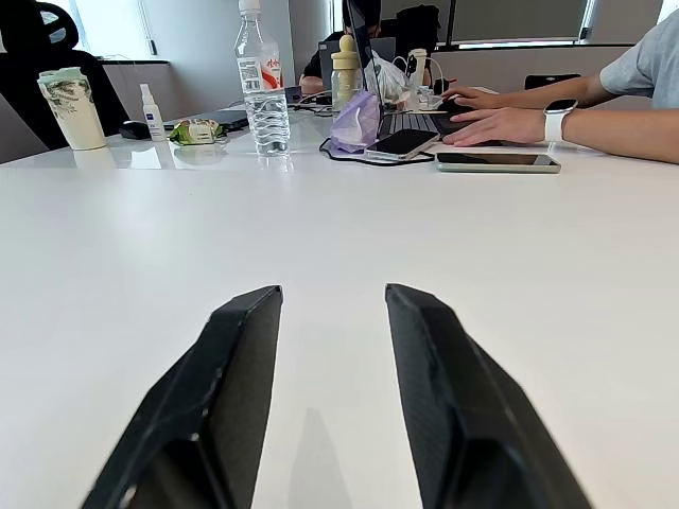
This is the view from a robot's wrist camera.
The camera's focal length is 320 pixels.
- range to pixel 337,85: 771 mm
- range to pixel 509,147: 588 mm
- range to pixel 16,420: 156 mm
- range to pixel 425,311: 73 mm
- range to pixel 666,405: 152 mm
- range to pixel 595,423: 146 mm
